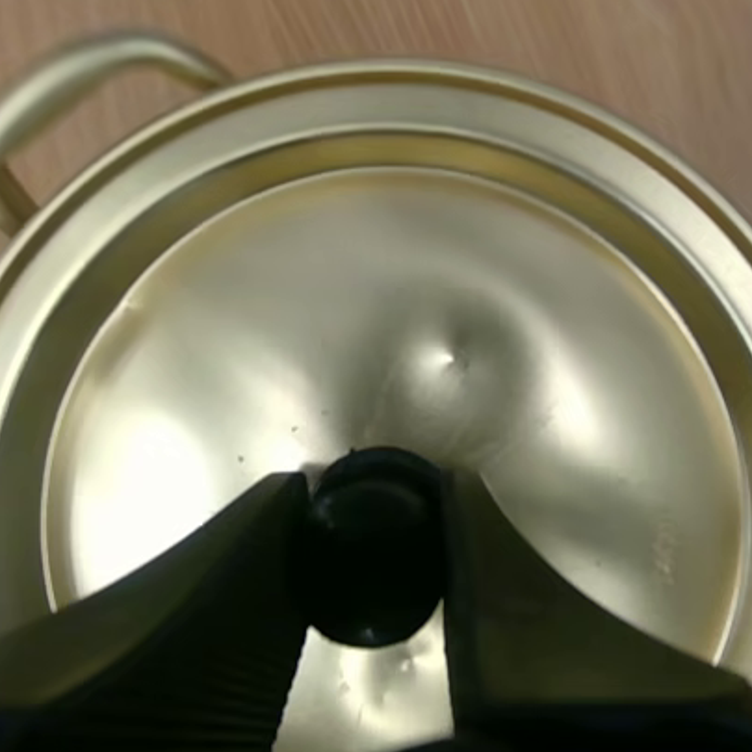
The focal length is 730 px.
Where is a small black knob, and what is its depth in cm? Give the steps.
Position in the image: (374, 526)
Edges: (372, 450), (372, 647)
Size in pixels = 647 - 450 = 197 px
Actual size ≈ 3.2 cm
Distance from the camera = focal length × actual size / size in pixels = 730 × 3.2 / 197 = 11.9 cm
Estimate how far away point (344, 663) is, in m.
0.134
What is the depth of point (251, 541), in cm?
9.8
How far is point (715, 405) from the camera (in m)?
0.140
